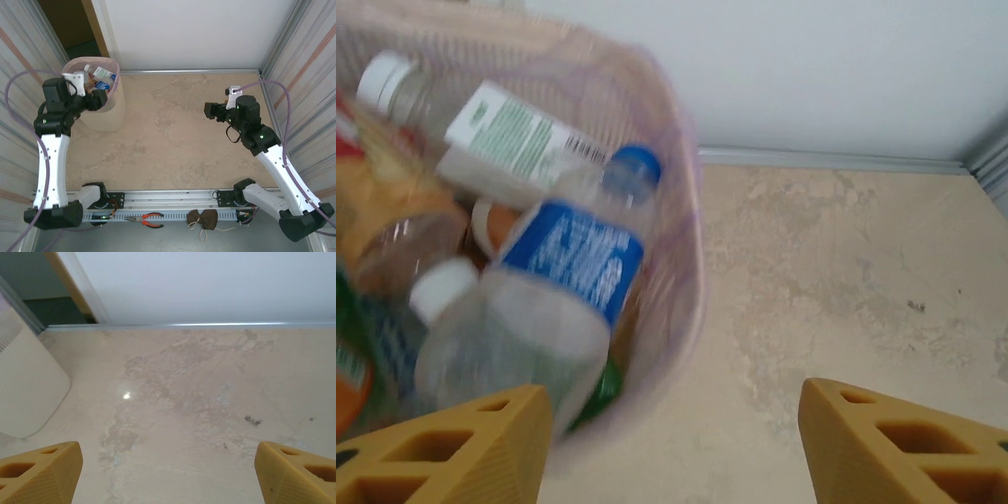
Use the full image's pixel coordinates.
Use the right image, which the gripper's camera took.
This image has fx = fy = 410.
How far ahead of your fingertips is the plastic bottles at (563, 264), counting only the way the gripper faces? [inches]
2.7 inches in the pointing direction.
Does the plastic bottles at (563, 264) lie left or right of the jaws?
Left.
